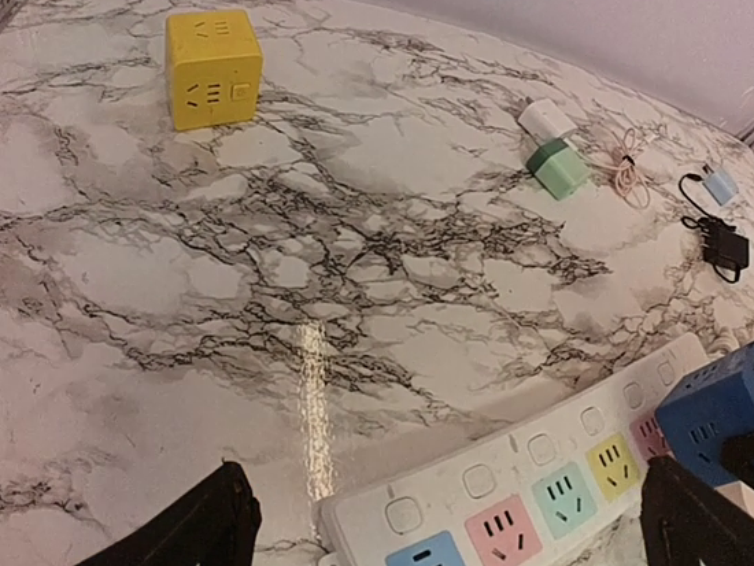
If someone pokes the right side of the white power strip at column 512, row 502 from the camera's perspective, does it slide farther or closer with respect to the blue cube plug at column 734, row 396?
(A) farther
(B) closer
A
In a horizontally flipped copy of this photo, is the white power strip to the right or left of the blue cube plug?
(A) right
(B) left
A
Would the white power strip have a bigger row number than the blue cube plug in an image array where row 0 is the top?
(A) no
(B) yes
B
